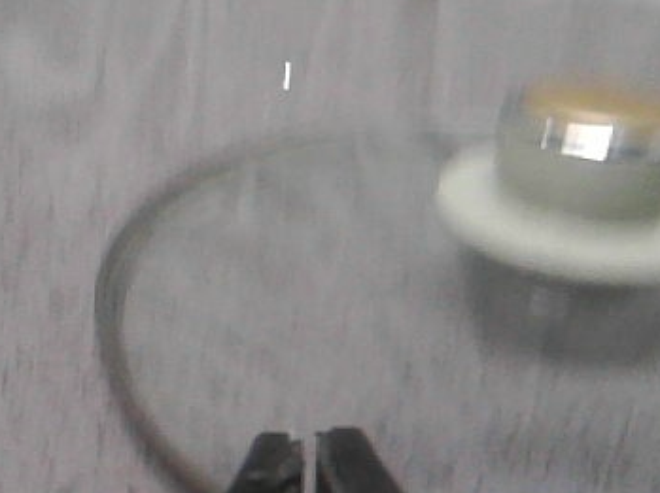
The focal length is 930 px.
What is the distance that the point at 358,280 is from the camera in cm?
26.8

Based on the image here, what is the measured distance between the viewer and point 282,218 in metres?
0.298

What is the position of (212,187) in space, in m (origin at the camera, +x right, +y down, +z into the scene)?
(-0.039, -0.020, 0.313)

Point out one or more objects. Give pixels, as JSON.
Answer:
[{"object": "glass lid", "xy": [513, 429]}]

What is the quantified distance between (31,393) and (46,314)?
3.3 centimetres

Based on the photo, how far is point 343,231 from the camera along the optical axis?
294mm

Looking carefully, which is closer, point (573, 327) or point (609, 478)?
point (609, 478)

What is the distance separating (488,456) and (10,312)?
12.5 centimetres

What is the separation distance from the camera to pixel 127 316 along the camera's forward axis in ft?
0.792

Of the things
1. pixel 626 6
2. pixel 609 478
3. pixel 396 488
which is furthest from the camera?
pixel 626 6

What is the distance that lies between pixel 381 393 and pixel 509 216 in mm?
54

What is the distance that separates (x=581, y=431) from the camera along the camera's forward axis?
0.217m

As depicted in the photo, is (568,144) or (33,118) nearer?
(568,144)

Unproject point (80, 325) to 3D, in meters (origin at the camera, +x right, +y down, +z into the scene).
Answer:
(-0.064, 0.020, 0.236)

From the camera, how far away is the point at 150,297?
0.251 m

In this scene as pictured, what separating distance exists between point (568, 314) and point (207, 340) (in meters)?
0.101

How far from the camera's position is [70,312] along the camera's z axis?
241mm

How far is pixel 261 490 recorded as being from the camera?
0.322 feet
